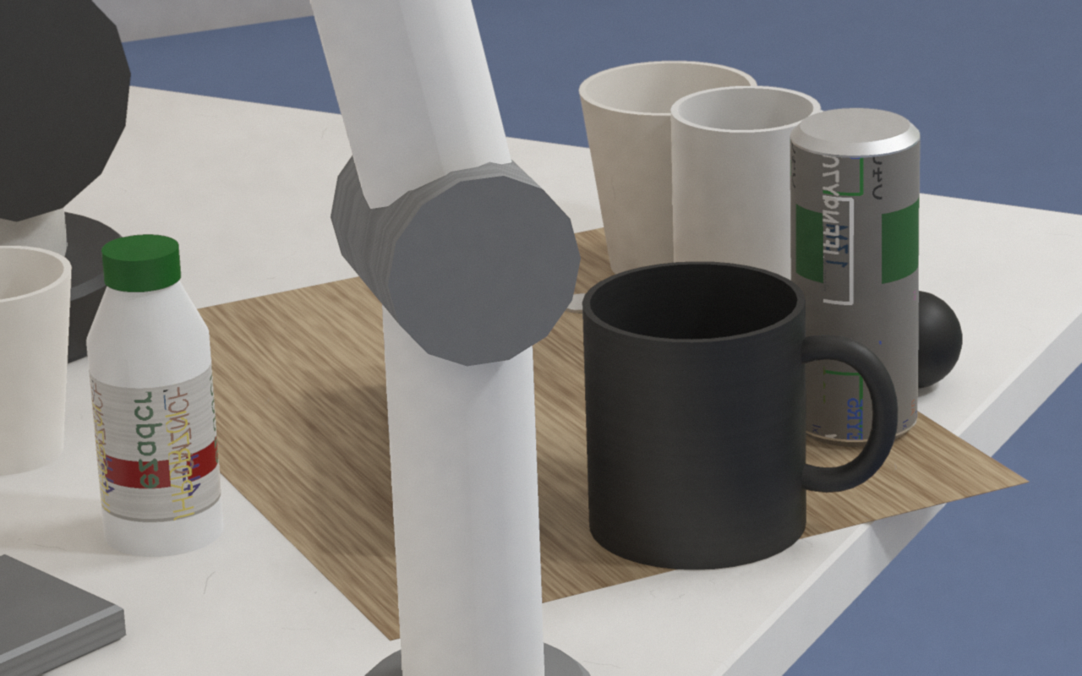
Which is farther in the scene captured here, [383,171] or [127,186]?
[127,186]

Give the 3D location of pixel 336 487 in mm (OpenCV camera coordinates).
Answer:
(-84, 62, 1381)

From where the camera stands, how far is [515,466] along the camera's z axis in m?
1.095

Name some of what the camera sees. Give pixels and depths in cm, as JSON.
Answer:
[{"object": "bottle", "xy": [153, 405], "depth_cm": 130.2}]

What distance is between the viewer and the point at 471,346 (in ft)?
3.478

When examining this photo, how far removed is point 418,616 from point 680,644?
159 mm

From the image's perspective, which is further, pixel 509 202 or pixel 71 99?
pixel 71 99

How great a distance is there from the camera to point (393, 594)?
1.287m

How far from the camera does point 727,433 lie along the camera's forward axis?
4.192 feet

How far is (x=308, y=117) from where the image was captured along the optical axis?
1.841 meters

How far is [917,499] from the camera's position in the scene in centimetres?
135.1

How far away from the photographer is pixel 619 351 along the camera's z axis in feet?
4.187

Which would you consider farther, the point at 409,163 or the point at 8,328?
the point at 8,328

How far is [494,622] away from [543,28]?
153.31 inches

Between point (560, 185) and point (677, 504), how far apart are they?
1.506ft

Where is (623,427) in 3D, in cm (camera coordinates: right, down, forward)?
(3.2, 3.5, 128.8)

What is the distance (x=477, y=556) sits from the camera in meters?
1.099

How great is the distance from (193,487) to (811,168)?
281 mm
